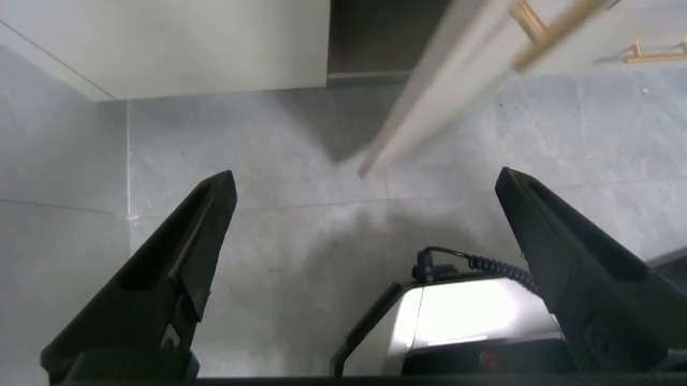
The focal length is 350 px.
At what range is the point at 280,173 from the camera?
0.769 metres

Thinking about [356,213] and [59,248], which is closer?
[59,248]

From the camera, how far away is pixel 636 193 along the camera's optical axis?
82.0 centimetres

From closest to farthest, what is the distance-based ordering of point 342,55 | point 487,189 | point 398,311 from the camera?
point 398,311, point 342,55, point 487,189

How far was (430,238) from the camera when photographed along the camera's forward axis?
30.27 inches

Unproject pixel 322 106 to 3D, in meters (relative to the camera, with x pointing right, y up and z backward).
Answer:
(-0.045, 0.203, -0.794)

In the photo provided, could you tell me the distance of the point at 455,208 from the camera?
2.564ft

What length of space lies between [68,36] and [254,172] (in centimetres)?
38.4

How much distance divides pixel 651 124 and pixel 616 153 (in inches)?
5.17

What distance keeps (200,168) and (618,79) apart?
103.6cm

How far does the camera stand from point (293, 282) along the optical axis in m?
0.738

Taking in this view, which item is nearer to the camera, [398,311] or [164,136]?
[398,311]

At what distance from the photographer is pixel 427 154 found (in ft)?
2.612

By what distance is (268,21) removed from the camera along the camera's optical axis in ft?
1.531

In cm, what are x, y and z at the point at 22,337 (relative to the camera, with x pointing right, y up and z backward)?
(-42.4, -18.6, -46.2)

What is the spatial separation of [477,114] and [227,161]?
0.579 metres

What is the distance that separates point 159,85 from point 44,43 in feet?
0.539

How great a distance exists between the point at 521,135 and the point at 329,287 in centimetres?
56.2

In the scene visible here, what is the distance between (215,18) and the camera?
0.450 m

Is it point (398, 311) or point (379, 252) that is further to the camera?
point (379, 252)

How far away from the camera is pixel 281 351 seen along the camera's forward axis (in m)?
0.718

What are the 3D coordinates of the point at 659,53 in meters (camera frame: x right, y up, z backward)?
(0.629, 0.286, -0.695)

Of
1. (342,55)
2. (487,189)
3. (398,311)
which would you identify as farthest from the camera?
(487,189)
